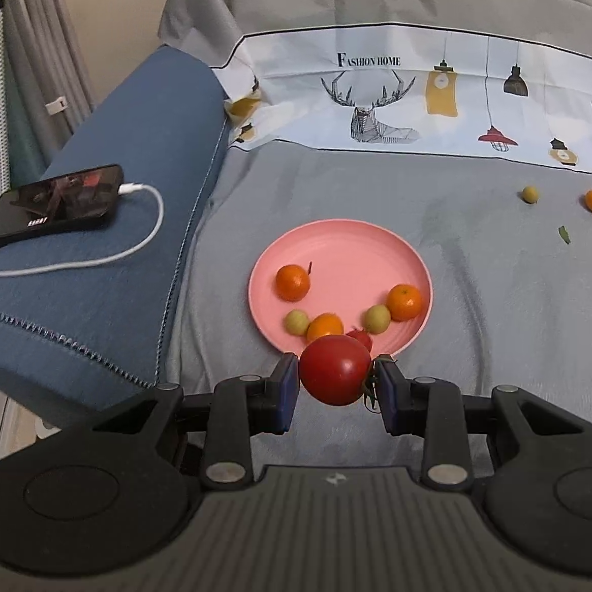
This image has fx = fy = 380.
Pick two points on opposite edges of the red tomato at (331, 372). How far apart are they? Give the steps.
Real size ≈ 2.8 cm
Edges: (323, 402), (343, 335)
Size in pixels = √((343 - 323)² + (402 - 335)²) = 70 px
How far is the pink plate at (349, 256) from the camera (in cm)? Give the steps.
Real size ≈ 20.2 cm
Edges: (248, 285), (431, 288)
Size in pixels = √((431 - 248)² + (288 - 285)²) = 183 px
Depth = focal length × real size / size in pixels = 380 × 20.2 / 183 = 41.9 cm
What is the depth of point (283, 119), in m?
0.661
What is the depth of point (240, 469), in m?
0.061
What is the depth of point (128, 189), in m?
0.305
